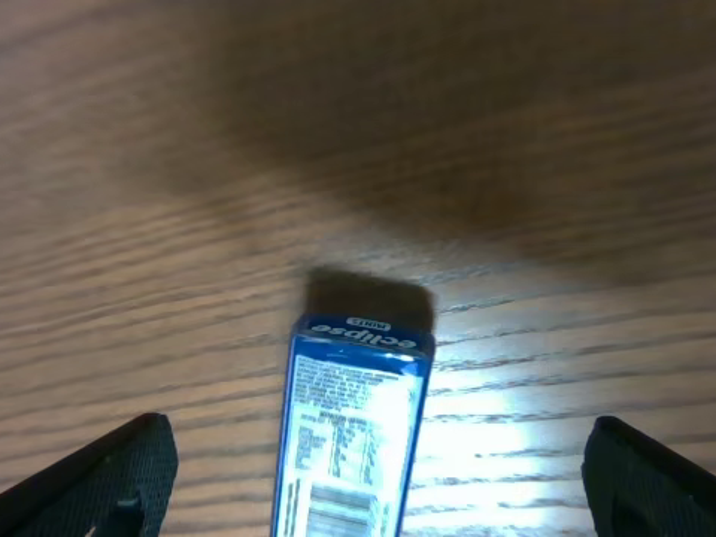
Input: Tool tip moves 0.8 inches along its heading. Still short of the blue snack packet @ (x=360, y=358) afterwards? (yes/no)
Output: yes
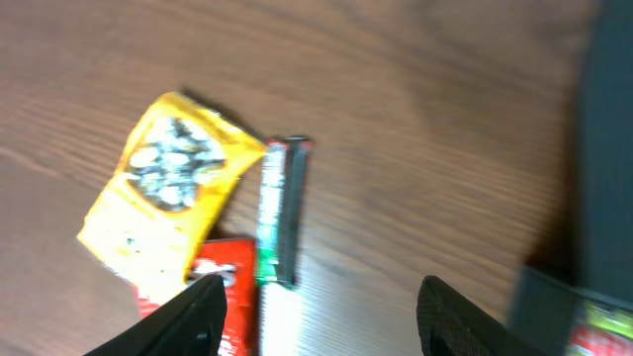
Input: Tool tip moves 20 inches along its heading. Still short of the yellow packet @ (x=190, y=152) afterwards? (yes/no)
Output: no
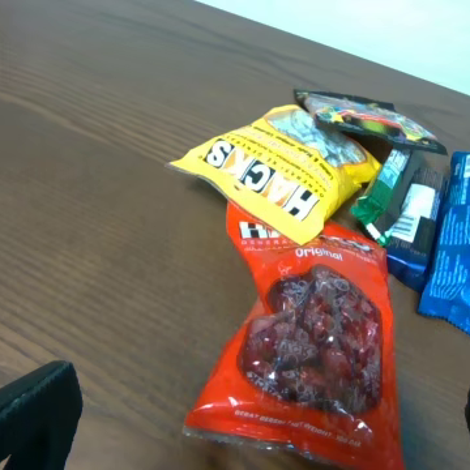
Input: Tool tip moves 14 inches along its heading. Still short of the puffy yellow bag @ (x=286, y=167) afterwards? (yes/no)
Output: no
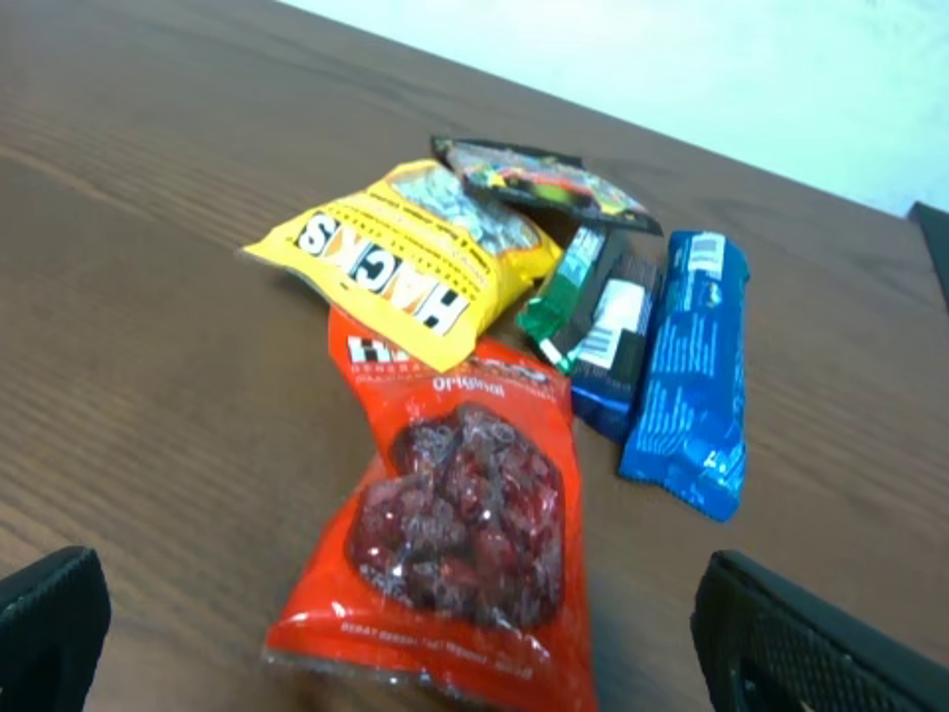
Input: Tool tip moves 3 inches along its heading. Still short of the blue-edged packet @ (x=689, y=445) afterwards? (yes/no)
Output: yes
